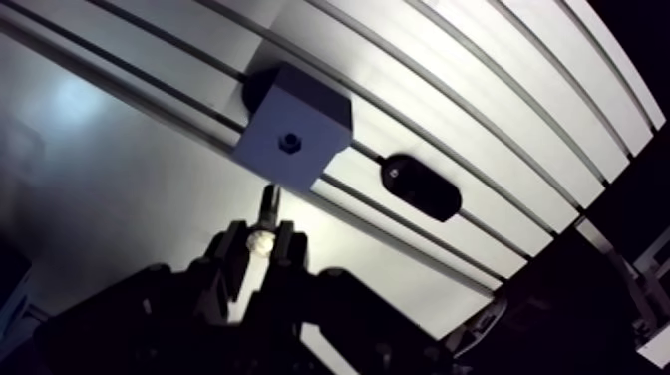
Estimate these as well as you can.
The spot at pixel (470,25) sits twelve inches from the camera.
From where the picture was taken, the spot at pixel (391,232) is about eighteen inches away.
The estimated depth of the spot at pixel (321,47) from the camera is thirteen inches.
